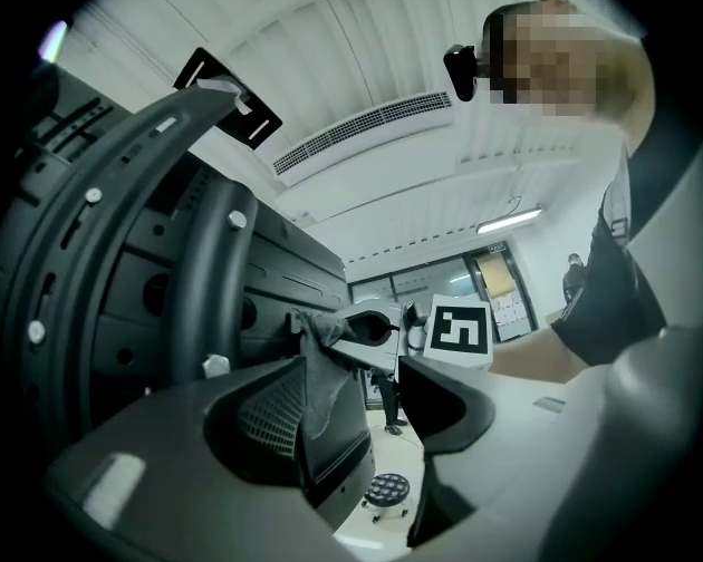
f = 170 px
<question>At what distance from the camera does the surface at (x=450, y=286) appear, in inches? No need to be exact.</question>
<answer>Maybe 123in.</answer>
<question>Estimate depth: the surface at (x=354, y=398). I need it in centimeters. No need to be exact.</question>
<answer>Looks like 39cm.</answer>
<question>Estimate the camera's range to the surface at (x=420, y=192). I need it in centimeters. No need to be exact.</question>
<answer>156cm.</answer>
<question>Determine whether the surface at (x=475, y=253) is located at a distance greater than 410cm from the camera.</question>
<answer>No</answer>
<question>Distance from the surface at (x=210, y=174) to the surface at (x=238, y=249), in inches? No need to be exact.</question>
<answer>I'd say 11in.</answer>
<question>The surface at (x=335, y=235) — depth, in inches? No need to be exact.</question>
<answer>99in.</answer>
